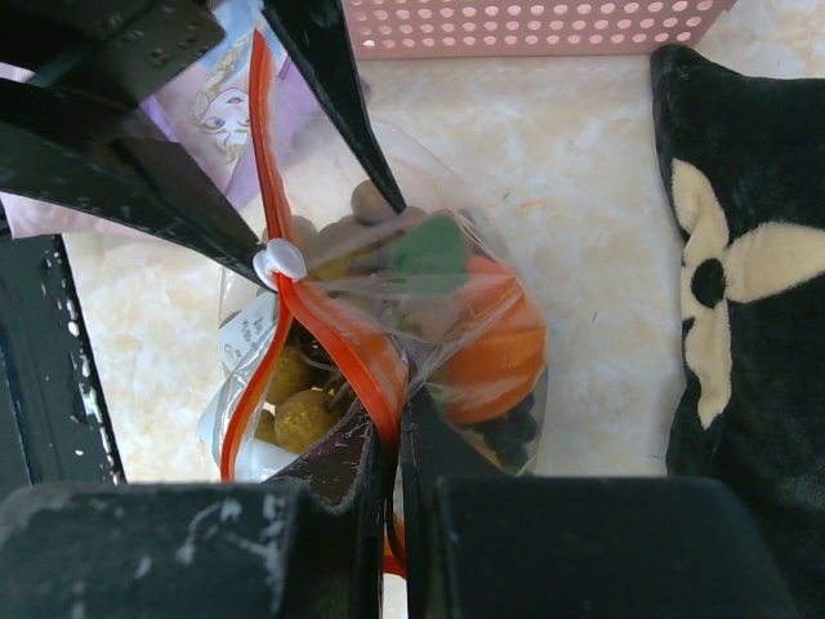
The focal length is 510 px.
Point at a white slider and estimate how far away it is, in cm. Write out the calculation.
Location: (281, 258)
Endpoints: (256, 273), (299, 253)
Size in the image = √((299 − 256)² + (273 − 253)²) = 47 px
Actual size ≈ 1.5 cm
Distance = focal length × actual size / size in the image = 510 × 1.5 / 47 = 16.3 cm
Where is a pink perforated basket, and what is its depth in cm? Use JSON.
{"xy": [388, 29], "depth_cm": 35.4}
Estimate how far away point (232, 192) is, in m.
0.389
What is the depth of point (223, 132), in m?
0.394
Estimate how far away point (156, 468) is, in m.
0.369
